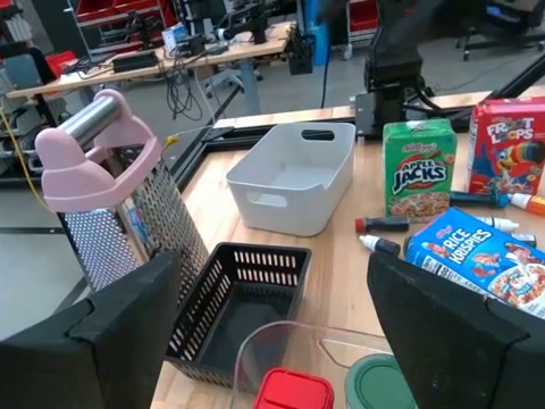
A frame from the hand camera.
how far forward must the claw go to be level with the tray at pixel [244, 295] About 0.272 meters along the axis.
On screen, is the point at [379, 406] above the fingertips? No.
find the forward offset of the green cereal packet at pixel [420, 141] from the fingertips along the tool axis 0.321 meters more.
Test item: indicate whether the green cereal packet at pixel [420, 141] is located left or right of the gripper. Going by the photo, right.
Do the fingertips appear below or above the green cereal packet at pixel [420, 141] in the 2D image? In the 2D image, the fingertips are below the green cereal packet at pixel [420, 141].
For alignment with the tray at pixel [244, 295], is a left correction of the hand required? Yes
